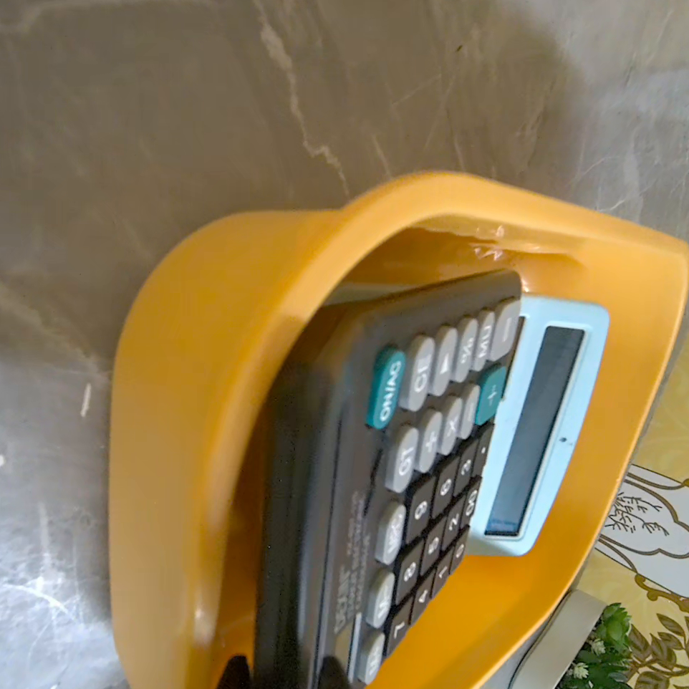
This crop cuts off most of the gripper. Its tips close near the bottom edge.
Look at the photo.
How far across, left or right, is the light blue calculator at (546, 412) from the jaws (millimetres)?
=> right by 120 millimetres
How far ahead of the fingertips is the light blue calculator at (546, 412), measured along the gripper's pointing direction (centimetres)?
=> about 12.8 centimetres
